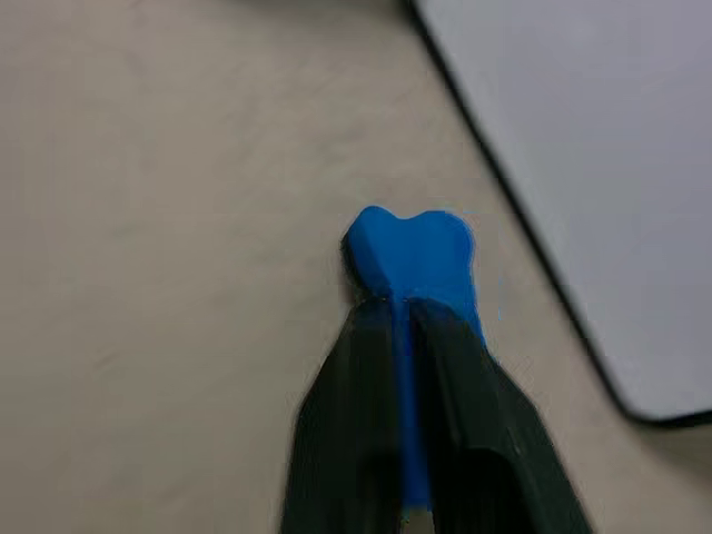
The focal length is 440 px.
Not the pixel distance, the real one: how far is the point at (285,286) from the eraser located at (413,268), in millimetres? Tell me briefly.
The distance from the point at (285,286) to the eraser located at (413,268) is 33 millimetres.
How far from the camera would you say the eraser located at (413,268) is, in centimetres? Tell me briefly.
Seen from the camera, the eraser located at (413,268) lies at a depth of 11.3 centimetres.
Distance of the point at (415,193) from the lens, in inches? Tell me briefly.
The point at (415,193) appears at a camera distance of 5.9 inches.
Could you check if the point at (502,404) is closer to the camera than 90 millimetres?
Yes.
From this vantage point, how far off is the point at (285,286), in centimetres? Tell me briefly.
From the viewpoint of this photo, the point at (285,286) is 11.0 centimetres away.
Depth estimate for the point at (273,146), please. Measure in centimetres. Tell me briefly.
In this image, the depth of the point at (273,146) is roughly 13.1 centimetres.
